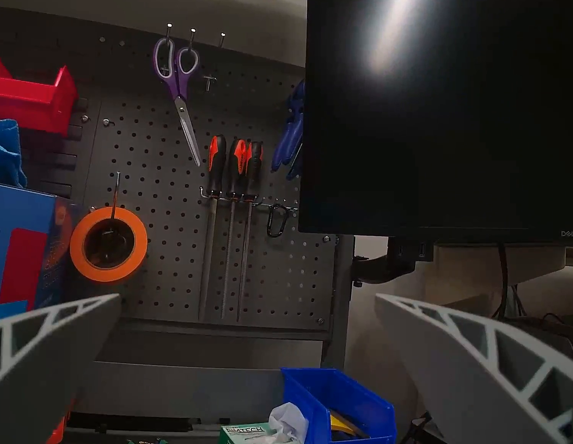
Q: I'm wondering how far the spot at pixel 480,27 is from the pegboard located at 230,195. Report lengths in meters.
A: 0.427 meters
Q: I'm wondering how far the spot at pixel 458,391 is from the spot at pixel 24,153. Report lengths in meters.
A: 0.664 meters
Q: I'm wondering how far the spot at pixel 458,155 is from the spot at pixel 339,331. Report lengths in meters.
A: 0.427 meters
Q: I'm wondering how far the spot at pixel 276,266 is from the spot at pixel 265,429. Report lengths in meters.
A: 0.266 meters
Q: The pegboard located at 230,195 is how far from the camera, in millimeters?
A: 626 millimeters
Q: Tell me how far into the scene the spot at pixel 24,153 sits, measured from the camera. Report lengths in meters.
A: 0.535 meters
